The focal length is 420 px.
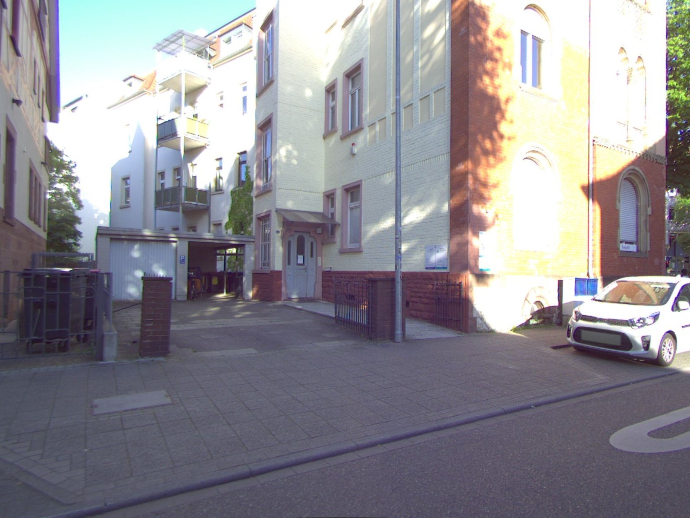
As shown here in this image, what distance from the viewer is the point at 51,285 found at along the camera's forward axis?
6580 mm

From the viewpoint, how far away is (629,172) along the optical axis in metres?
14.1

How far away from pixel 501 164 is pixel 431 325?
14.3 ft

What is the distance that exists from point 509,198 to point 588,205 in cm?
350

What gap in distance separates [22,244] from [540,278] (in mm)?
14895

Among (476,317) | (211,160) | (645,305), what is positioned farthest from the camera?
(211,160)

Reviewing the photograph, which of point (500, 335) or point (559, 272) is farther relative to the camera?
point (559, 272)

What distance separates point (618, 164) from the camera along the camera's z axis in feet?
44.2

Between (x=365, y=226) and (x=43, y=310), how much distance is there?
9271 millimetres

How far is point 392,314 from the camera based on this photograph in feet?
29.1

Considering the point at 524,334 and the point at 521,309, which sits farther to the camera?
the point at 521,309

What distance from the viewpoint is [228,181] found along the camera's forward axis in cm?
2570

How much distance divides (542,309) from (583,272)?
7.17 feet

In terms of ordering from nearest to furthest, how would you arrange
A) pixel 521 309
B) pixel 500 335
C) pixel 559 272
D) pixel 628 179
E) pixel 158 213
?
1. pixel 500 335
2. pixel 521 309
3. pixel 559 272
4. pixel 628 179
5. pixel 158 213

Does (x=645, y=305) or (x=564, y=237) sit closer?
(x=645, y=305)

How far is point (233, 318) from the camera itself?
402 inches

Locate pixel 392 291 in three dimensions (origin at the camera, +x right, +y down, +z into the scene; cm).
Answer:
(98, 64, 876)

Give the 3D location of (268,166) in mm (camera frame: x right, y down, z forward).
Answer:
(-2859, -3297, 15824)

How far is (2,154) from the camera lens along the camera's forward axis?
10.2 meters

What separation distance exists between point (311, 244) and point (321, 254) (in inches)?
22.2

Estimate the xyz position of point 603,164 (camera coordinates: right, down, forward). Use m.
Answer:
(7.91, -2.76, 13.04)

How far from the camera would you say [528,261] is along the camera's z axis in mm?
11406

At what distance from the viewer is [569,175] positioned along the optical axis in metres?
12.4
